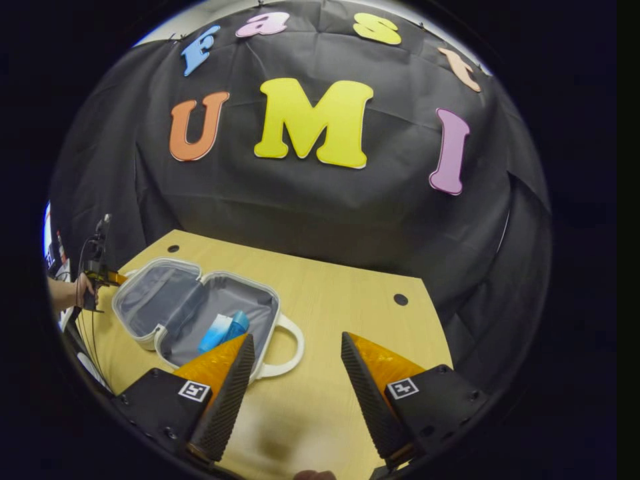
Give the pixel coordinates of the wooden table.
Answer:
(337,293)

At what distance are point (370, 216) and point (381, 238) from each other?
100mm

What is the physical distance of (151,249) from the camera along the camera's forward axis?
0.596 meters

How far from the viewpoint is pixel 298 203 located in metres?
0.689

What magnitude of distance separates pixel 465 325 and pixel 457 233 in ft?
2.001

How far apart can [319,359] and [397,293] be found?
35.3cm

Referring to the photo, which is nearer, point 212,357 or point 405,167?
point 212,357

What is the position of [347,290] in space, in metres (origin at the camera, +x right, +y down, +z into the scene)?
(0.085, 0.171, 0.613)

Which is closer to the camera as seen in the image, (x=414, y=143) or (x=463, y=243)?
(x=414, y=143)

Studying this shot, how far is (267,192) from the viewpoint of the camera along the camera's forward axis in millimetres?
694

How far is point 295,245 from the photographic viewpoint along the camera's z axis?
2.519ft

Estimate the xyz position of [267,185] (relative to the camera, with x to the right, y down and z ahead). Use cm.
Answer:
(-17.9, -21.3, 68.3)

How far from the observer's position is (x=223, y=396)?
6.1cm

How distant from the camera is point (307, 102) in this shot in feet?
1.754

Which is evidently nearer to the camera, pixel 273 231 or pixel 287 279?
pixel 287 279

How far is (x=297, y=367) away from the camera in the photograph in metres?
0.359

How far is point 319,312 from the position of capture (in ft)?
1.697

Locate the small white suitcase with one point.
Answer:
[190,300]

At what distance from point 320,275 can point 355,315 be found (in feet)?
0.650
